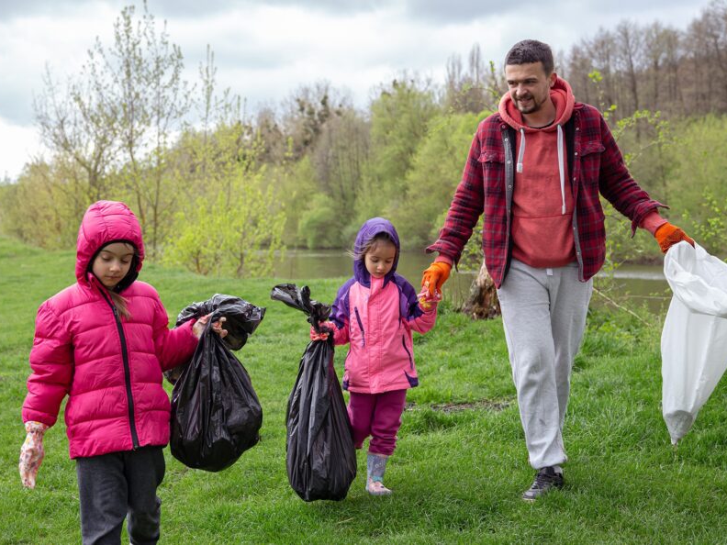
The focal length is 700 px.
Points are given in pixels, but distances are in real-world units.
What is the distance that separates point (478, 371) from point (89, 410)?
13.2 feet

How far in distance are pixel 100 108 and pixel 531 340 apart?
18.1 m

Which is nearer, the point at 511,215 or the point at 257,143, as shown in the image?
the point at 511,215

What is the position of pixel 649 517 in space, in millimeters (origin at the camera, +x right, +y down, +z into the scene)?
(1326, 1135, 3267)

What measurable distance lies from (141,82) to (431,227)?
16.3m

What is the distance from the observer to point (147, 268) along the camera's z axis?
643 inches

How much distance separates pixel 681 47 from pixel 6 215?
40.9 m

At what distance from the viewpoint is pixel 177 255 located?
17.8m

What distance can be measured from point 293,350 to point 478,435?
3858 mm

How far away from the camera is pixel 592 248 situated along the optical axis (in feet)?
11.6

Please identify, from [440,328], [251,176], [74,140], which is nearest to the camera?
[440,328]

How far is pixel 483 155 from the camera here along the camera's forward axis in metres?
3.68

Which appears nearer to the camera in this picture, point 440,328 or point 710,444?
point 710,444

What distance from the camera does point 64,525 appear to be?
385 centimetres

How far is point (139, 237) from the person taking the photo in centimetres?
298

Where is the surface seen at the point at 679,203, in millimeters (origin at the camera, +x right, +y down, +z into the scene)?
(11467, -2513, 25560)

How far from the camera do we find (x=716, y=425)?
14.0ft

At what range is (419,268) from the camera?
2114cm

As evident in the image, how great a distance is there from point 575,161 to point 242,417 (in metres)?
2.05

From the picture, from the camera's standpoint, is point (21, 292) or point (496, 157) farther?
point (21, 292)

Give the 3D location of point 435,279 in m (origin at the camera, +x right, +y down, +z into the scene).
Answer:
(0.38, 0.04, 3.66)

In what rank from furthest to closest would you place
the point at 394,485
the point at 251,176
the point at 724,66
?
the point at 724,66, the point at 251,176, the point at 394,485

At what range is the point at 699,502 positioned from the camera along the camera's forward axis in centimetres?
342
